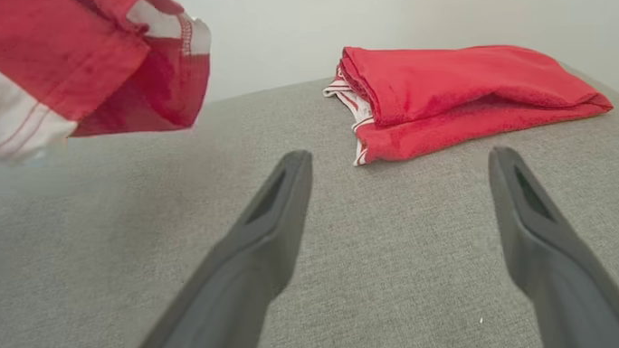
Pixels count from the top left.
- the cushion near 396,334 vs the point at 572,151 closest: cushion near 396,334
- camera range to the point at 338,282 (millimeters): 243
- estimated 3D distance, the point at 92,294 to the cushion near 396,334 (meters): 0.171
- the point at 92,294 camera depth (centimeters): 27.6
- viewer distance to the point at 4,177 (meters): 0.420
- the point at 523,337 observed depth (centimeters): 19.3
